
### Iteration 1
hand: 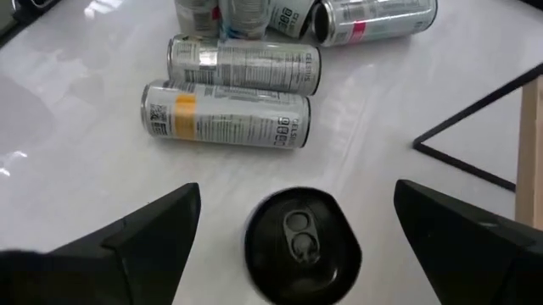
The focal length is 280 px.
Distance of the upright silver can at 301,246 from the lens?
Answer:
The camera is 12.1 cm from the upright silver can at 301,246.

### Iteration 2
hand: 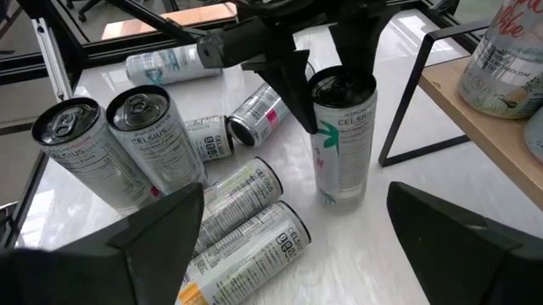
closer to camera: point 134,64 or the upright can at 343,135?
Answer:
It looks like the upright can at 343,135 is nearer.
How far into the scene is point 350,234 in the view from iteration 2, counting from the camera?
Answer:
Estimated at 30.6 cm.
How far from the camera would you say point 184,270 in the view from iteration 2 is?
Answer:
It's roughly 8.9 cm from the lens.

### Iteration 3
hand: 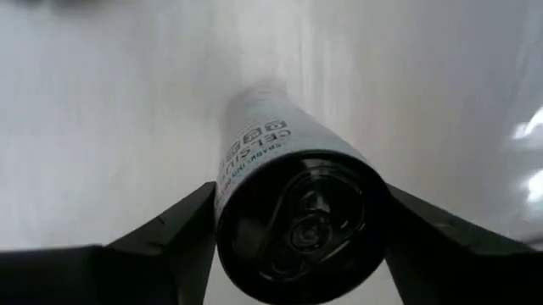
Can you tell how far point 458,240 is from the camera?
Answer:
About 6.1 cm from the camera.
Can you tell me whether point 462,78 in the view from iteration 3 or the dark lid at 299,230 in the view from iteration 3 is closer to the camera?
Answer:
I'd say the dark lid at 299,230 in the view from iteration 3.
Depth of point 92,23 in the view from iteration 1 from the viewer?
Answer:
Its depth is about 32.8 cm.

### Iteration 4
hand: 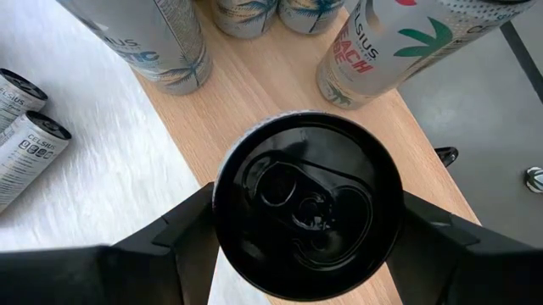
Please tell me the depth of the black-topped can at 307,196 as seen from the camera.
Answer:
The depth is 8.7 cm.

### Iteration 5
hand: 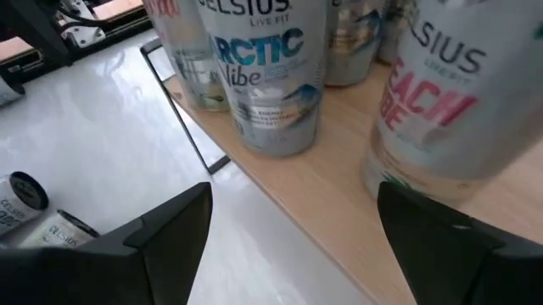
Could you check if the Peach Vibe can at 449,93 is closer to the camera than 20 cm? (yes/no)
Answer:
yes
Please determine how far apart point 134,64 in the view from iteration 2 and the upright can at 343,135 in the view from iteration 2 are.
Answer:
Straight line: 40.4 cm.
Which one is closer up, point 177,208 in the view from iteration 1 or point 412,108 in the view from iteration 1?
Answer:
Pretty sure it's point 177,208 in the view from iteration 1.
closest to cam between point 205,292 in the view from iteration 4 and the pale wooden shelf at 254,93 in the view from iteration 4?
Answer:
It's point 205,292 in the view from iteration 4.
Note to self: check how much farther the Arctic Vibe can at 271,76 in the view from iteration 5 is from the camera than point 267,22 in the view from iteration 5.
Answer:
Just about 2.1 cm.
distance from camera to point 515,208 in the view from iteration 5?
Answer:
Maybe 13.8 cm.
